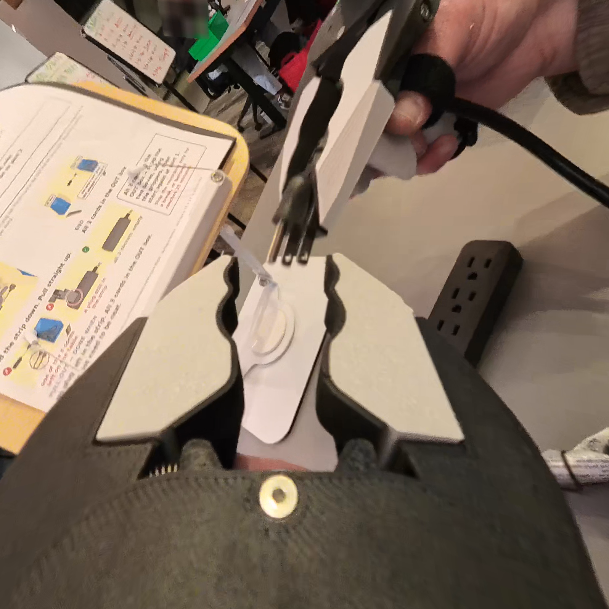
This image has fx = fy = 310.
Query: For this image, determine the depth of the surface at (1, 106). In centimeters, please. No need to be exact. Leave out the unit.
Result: 30
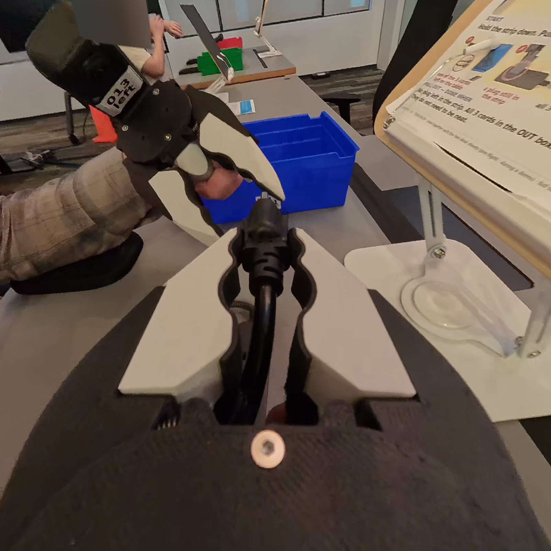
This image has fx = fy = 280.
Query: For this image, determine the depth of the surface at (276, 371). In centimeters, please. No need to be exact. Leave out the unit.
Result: 29
